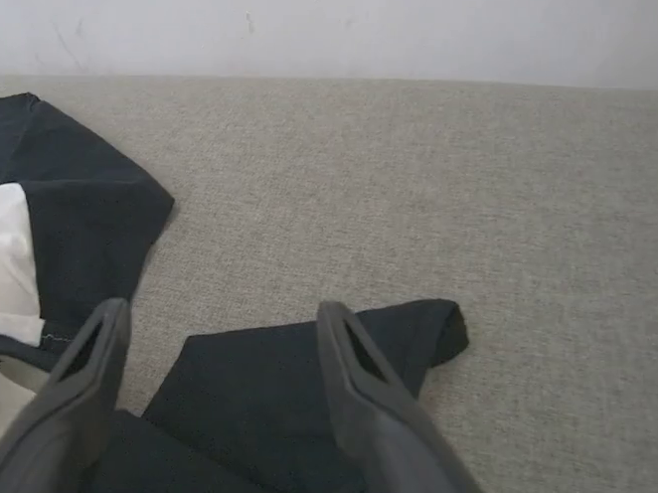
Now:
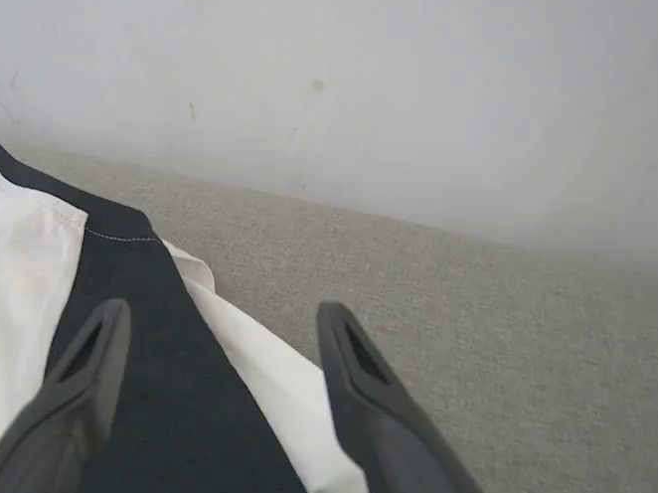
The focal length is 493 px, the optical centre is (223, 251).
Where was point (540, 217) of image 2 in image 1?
[592, 67]
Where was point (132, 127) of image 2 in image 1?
[193, 50]
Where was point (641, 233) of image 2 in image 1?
out of view
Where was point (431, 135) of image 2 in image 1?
[480, 1]
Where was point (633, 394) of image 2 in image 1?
out of view
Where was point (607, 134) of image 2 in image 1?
out of view
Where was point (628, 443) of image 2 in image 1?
out of view
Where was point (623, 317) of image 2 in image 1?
out of view
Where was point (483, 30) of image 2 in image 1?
out of view
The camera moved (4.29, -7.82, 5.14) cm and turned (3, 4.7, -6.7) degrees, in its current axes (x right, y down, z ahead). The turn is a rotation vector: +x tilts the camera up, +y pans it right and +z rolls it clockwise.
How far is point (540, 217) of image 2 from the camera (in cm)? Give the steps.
Match in image 1: (592, 67)
Lens distortion: too large to triangulate
Estimated depth ≈ 43.3 cm
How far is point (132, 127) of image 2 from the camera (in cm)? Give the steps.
Match in image 1: (193, 50)
Lens distortion: small
Without the rotation = (193, 50) rotated by (-3, -4.7, 6.7) degrees = (175, 74)
Shift in y = 74 − 127 = -53 px
Pixels from centre = 74 − 251 = -177 px
Depth = (focal length × move down − pixels from centre × move ahead) ÷ shift = (493 × (-7.82) − (-177) × 5.14) ÷ (-53) = (-3855.26 − (-909.78)) ÷ (-53) = -2945.48 ÷ (-53) = 55.6 cm
